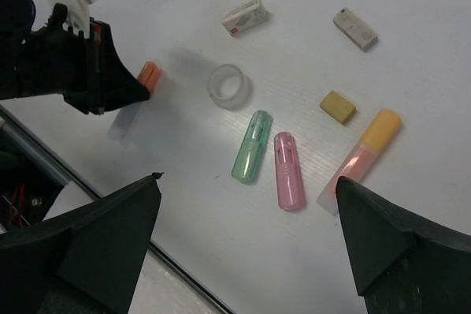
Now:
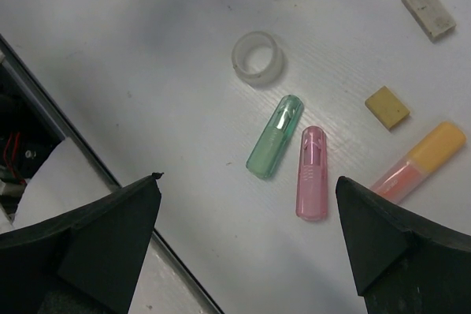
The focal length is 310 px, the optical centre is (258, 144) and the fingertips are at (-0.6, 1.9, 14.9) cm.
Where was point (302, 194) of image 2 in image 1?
[281, 189]
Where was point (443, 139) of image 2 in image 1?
[383, 122]
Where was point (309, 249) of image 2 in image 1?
[296, 236]
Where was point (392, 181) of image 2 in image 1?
[352, 164]
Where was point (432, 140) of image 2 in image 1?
[375, 124]
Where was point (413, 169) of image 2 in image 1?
[366, 151]
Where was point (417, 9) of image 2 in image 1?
[347, 28]
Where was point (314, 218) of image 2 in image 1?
[294, 206]
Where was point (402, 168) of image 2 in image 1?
[357, 152]
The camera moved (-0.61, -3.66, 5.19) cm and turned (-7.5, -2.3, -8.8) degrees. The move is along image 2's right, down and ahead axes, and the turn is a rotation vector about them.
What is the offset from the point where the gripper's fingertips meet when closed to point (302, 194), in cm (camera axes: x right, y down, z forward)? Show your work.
In image 1: (281, 189)
Lens distortion: small
Without the rotation = (281, 189) rotated by (7.5, 2.3, 8.8) degrees = (289, 152)
Disparity in y = 152 - 194 = -42 px
Pixels from centre = 152 - 144 = 8 px
Depth = (focal length · move down - pixels from centre · move ahead) / disparity = (310 · (-3.66) - 8 · 5.19) / (-42) = (-1134.6 - 41.52) / (-42) = -1176.12 / (-42) = 28.0 cm
Right of the camera = (x - centre x) · depth / focal length = (302 - 258) · 28.0 / 310 = 4.0 cm
Down from the camera = (y - centre y) · depth / focal length = (194 - 144) · 28.0 / 310 = 4.5 cm
From the fingertips = (right, down, depth) - fingertips = (4.0, 4.5, 28.0) - (-0.6, 1.9, 14.9) = (4.6, 2.6, 13.1) cm
Between the fingers? no
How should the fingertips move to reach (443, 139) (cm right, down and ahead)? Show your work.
In image 1: (383, 122)
Lens distortion: small
Without the rotation = (383, 122) rotated by (7.5, 2.3, 8.8) degrees = (405, 101)
Disparity in x = 405 - 443 = -38 px
Pixels from centre = 405 - 258 = 147 px
Depth = (focal length · move right - pixels from centre · move ahead) / disparity = (310 · (-0.61) - 147 · 5.19) / (-38) = (-189.1 - 762.93) / (-38) = -952.03 / (-38) = 25.1 cm
Right of the camera = (x - centre x) · depth / focal length = (443 - 258) · 25.1 / 310 = 15.0 cm
Down from the camera = (y - centre y) · depth / focal length = (139 - 144) · 25.1 / 310 = -0.4 cm
From the fingertips = (right, down, depth) - fingertips = (15.0, -0.4, 25.1) - (-0.6, 1.9, 14.9) = (15.6, -2.3, 10.2) cm
Between the fingers? no
